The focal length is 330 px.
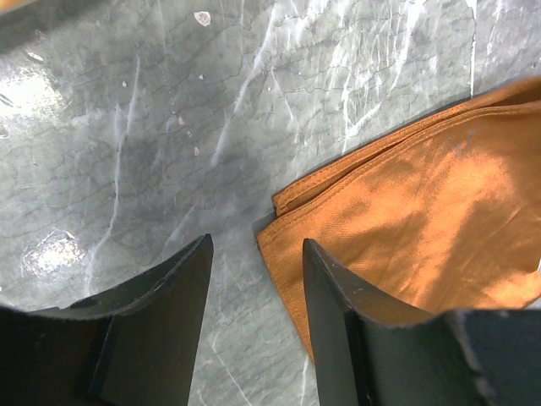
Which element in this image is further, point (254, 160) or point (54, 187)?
point (254, 160)

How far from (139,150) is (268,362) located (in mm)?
163

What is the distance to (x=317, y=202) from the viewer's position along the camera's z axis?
0.653 feet

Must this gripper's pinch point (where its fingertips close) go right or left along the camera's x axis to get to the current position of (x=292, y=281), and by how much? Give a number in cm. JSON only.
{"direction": "right", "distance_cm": 2.0}

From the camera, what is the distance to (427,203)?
244 mm

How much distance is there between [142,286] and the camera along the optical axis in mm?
87

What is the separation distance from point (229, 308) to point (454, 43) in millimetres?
221

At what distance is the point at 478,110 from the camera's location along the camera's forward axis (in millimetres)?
229

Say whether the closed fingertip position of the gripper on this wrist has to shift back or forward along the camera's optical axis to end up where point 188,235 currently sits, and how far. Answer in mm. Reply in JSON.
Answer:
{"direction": "forward", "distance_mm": 24}

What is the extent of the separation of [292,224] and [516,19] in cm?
21.7

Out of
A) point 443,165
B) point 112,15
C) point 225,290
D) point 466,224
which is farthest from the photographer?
point 466,224

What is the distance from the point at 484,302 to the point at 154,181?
0.320 meters

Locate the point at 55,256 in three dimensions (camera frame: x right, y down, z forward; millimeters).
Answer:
(-97, 23, 149)

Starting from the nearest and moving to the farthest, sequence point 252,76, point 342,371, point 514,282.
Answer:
point 342,371, point 252,76, point 514,282

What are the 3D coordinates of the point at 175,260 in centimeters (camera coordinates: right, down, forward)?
(-3.1, 1.8, 11.0)

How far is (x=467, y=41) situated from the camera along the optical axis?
21.7 centimetres

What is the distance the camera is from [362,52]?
0.609 ft

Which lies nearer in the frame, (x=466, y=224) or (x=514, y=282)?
(x=466, y=224)

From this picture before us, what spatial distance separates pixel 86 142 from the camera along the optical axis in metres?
0.141

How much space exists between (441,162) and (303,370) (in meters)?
0.182

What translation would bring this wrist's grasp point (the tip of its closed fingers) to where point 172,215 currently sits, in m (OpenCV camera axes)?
(-0.043, -0.013, 0.017)

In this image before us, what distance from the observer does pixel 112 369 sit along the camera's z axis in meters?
0.059

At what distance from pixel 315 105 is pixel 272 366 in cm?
17.4

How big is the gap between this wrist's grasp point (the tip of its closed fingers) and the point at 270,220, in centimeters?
4.4

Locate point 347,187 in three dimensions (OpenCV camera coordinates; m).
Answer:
(0.049, -0.011, 0.206)

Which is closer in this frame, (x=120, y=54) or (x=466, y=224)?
(x=120, y=54)

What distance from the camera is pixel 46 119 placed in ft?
0.435
